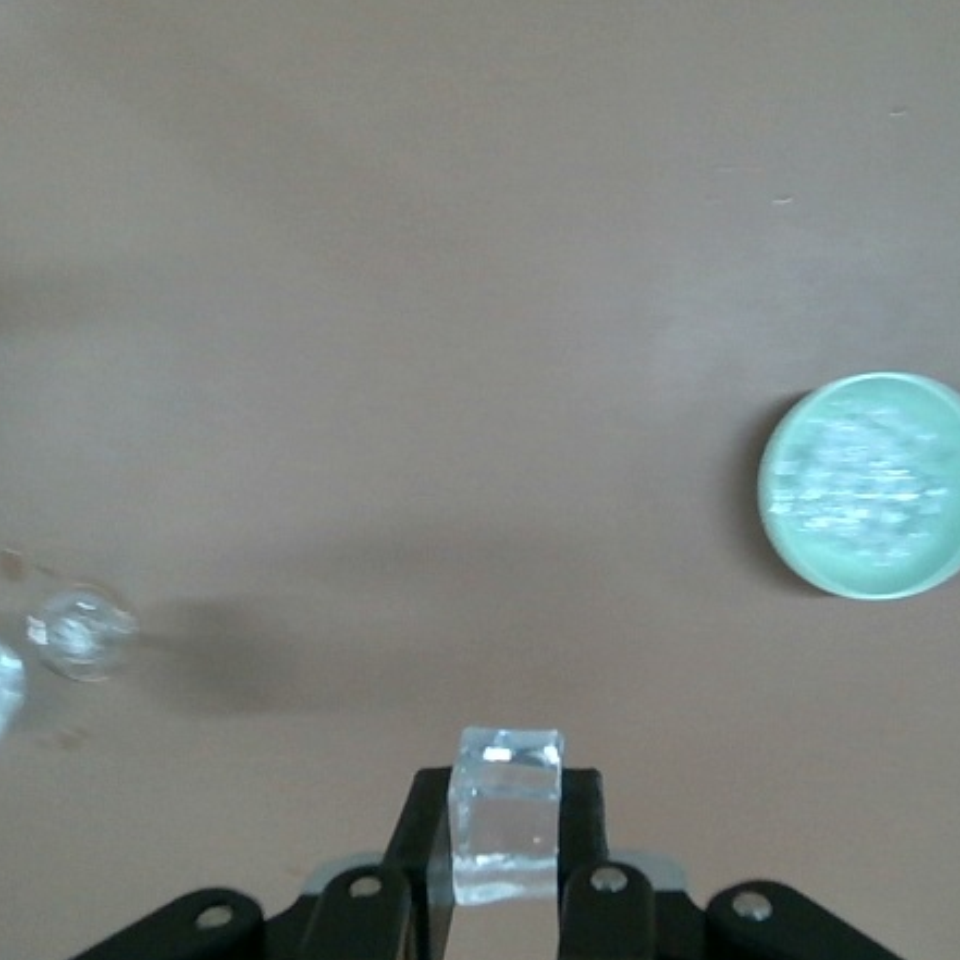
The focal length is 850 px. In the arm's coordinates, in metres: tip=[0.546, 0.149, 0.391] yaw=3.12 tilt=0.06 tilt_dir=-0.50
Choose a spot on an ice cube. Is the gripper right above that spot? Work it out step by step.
Ice cube: pixel (508, 815)
Going straight down, the gripper lands at: (506, 815)
Gap right in the image ≈ 0.003 m
Gap up in the image ≈ 0.010 m
Image right, in the arm's axes = (cos(yaw), sin(yaw)) = (cos(3.12), sin(3.12)) = (-1.000, 0.022)
Image up, in the arm's axes = (-sin(yaw), cos(yaw)) = (-0.022, -1.000)
Move = gap right × image right + gap up × image up = 0.003 × (-1.000, 0.022) + 0.010 × (-0.022, -1.000) = (-0.003, -0.010) m
Target = tip + move = (0.546, 0.149) + (-0.003, -0.010) = (0.543, 0.139) m
Length of the move = √((-0.003)² + (-0.010)²) = 0.010 m
Lined up (within 0.02 m)? 0.010 < 0.02, so yes
